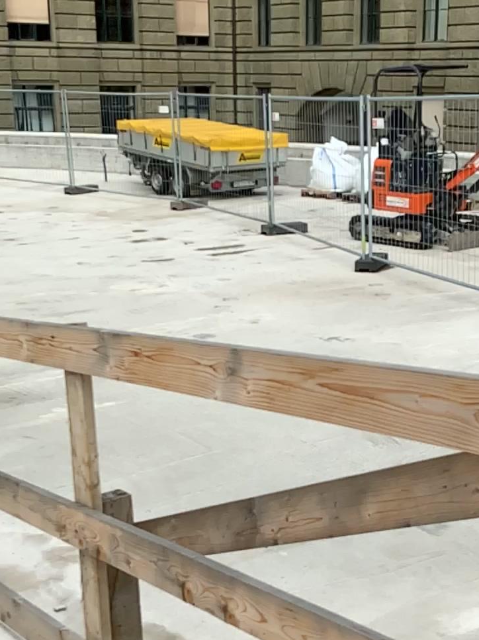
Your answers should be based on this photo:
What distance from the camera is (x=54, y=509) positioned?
3035 millimetres

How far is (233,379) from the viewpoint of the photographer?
2.15m

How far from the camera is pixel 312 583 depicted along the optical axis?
4711 millimetres

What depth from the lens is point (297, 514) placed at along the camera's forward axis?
2.32 metres

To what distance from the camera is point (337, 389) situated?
1.88 metres

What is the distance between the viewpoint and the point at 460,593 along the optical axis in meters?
4.48

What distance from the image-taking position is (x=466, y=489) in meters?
1.86

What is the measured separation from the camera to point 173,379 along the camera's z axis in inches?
93.0

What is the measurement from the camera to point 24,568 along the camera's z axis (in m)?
4.82
